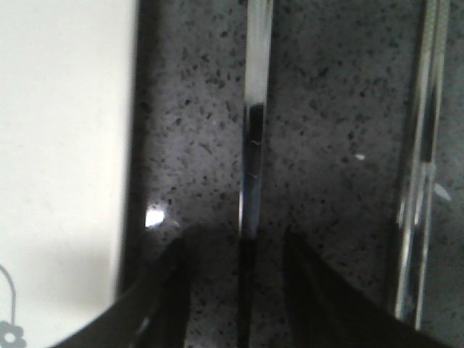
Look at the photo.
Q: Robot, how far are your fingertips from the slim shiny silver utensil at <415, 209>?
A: approximately 6.3 cm
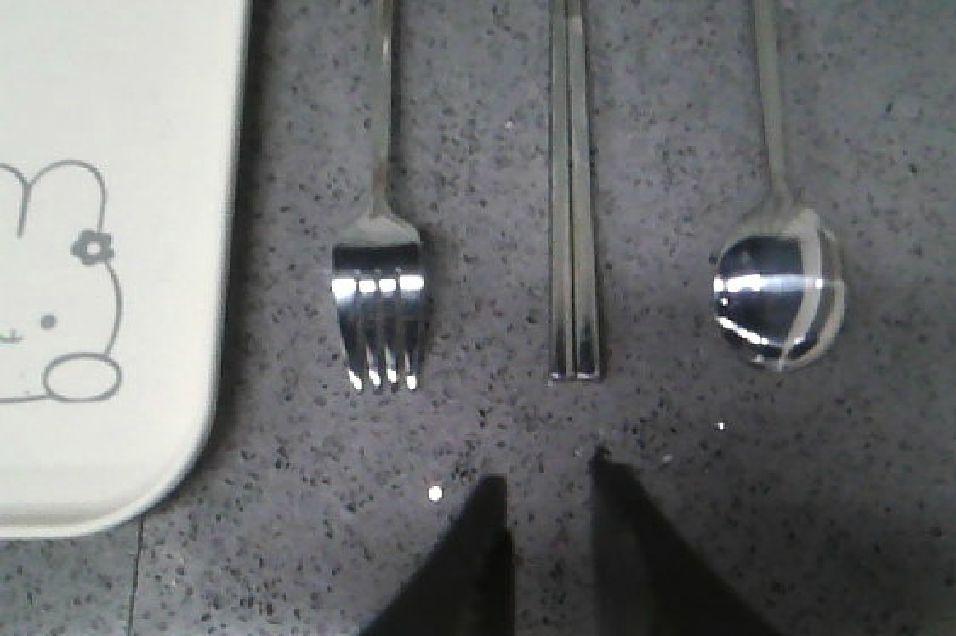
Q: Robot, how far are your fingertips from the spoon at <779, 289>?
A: approximately 13.7 cm
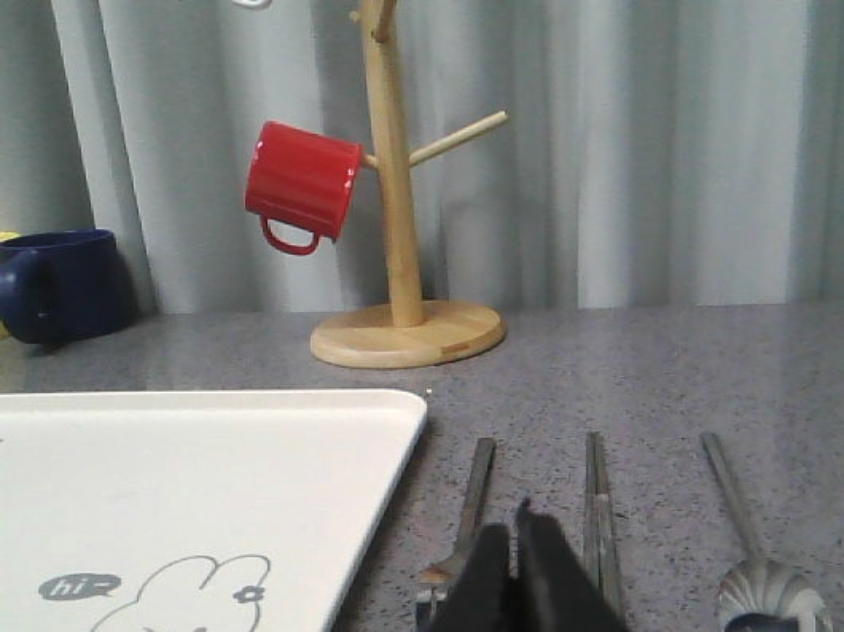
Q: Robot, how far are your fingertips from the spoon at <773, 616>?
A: approximately 18.3 cm
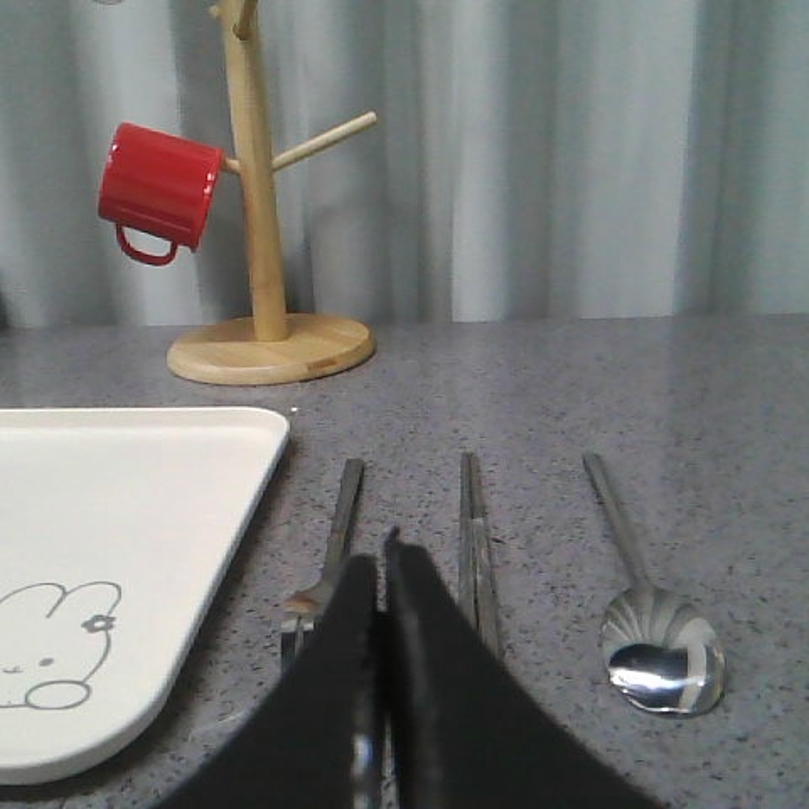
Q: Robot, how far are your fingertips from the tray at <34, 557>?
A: approximately 27.5 cm
